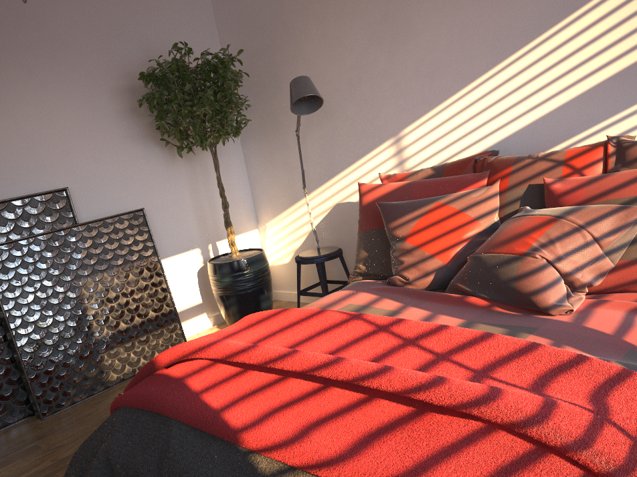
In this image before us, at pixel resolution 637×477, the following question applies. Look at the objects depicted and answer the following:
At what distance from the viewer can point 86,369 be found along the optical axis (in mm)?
3543

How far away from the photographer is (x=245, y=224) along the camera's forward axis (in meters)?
4.79

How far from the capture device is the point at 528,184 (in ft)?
9.33

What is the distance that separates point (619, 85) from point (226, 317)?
9.22ft

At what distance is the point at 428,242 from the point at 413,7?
1.51 metres

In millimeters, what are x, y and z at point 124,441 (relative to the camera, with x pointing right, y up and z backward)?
(-677, -710, -2038)

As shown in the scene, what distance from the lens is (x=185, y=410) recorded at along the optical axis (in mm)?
1894

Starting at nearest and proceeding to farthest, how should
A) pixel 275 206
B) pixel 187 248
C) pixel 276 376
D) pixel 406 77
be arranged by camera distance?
pixel 276 376
pixel 406 77
pixel 187 248
pixel 275 206

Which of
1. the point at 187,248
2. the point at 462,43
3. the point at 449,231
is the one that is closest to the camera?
the point at 449,231

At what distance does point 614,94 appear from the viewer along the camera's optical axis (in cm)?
285

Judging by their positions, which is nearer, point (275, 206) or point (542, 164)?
point (542, 164)

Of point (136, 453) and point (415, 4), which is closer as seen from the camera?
point (136, 453)

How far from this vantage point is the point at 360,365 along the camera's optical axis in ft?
5.39

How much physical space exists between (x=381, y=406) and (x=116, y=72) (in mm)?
3245

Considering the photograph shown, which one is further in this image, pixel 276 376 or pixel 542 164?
pixel 542 164

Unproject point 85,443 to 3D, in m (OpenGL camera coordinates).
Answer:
(-0.89, -0.78, -2.23)

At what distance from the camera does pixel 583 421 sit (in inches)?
50.8

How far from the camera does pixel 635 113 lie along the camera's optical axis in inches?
111

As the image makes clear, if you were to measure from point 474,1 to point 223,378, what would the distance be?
2404mm

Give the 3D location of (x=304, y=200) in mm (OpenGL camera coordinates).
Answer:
(-107, 286, -4447)

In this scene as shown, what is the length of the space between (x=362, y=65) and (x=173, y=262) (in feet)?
6.26

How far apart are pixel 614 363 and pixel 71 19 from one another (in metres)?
3.64

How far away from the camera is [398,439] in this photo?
1.46 m
